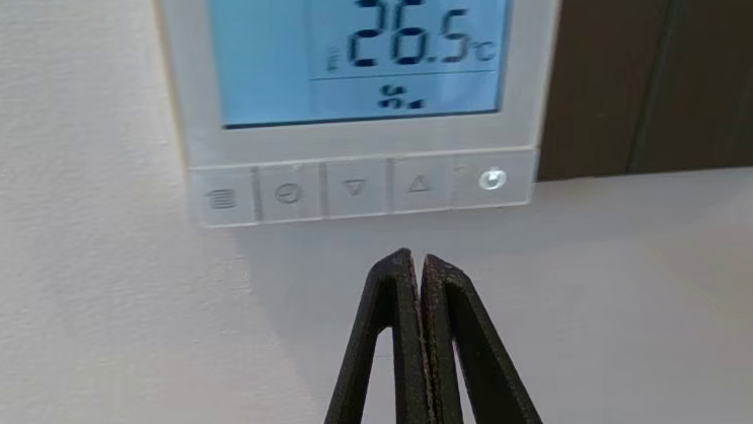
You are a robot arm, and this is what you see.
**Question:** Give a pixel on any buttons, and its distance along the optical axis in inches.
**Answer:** 354,189, 6.1 in

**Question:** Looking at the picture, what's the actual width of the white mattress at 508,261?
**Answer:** I can't answer that: there isn't a white mattress in the photo.

